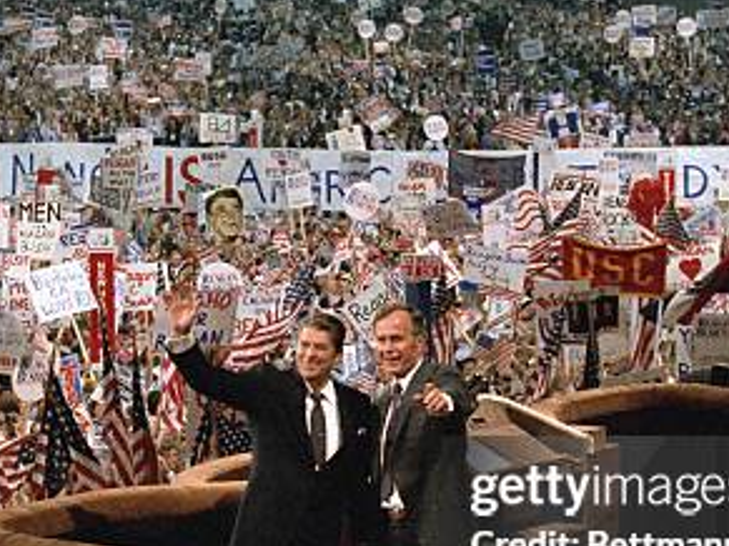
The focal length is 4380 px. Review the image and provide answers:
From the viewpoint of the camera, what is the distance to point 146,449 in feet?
76.3

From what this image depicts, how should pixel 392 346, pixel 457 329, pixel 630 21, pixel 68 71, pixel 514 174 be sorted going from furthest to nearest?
pixel 630 21 → pixel 68 71 → pixel 514 174 → pixel 457 329 → pixel 392 346

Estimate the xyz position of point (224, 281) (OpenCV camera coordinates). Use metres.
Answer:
(-1.03, 0.06, 32.10)

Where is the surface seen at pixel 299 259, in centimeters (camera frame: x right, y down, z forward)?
(-62, -13, 4190)

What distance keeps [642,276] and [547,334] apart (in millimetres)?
1692

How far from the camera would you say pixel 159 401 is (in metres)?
29.8

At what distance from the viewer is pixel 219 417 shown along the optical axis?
25402 millimetres

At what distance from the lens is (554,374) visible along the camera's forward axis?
30.3 metres

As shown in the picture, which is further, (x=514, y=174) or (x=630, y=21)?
(x=630, y=21)

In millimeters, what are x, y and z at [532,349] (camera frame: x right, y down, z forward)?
(1244, 566, 32442)

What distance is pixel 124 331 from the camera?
117ft

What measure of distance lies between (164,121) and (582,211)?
2865 centimetres

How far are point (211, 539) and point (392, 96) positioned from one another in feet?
197

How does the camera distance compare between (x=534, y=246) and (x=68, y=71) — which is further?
(x=68, y=71)

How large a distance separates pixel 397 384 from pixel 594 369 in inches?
428

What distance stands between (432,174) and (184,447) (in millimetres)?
19717

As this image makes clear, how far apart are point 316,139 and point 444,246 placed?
97.0 ft

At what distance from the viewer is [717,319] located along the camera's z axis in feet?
98.6

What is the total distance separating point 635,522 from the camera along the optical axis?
1973cm

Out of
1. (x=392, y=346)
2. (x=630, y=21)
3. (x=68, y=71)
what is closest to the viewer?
(x=392, y=346)

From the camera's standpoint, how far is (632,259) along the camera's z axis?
29108 mm

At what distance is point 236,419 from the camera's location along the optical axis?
84.0 feet
